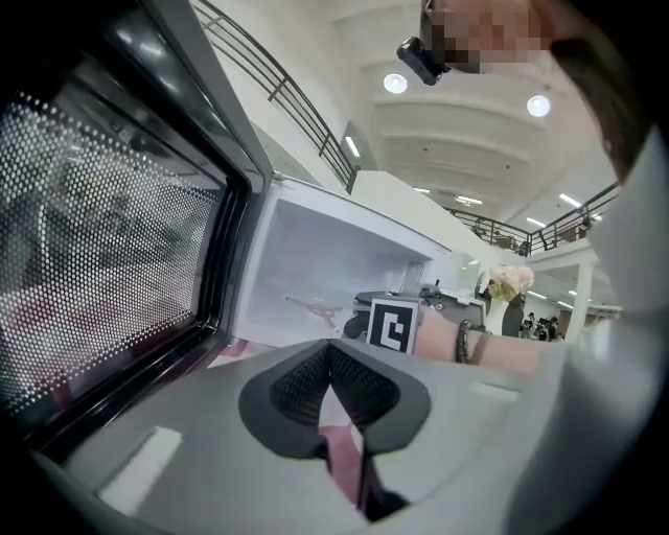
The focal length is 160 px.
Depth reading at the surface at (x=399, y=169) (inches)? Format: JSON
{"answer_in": 213.5}
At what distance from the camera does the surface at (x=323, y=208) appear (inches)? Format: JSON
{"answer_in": 8.0}
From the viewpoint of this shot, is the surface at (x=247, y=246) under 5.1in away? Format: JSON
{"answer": false}
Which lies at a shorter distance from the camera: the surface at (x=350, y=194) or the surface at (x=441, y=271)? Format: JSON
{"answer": "surface at (x=441, y=271)"}
